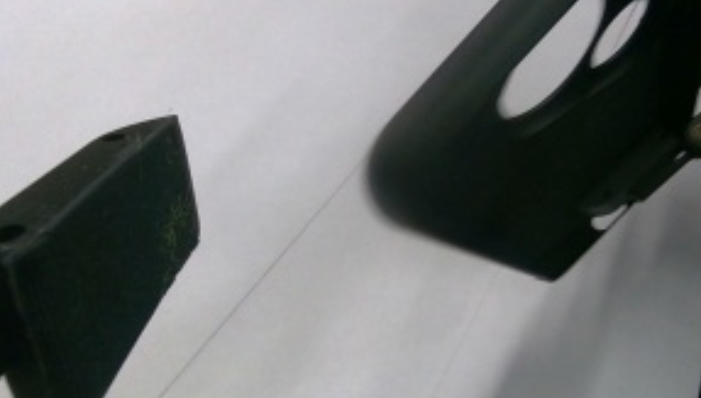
How far away from the viewer does the surface at (409,384) sit (centimeters)? 22.7 centimeters
What distance separates the surface at (18,137) from the camera (centimeters)? 28.1 centimeters
Report the depth value at the surface at (252,211). Answer in centimeters. 27.0 centimeters
Checking: how far is the surface at (533,357) from my camera right now (centimeters)? 23.8 centimeters
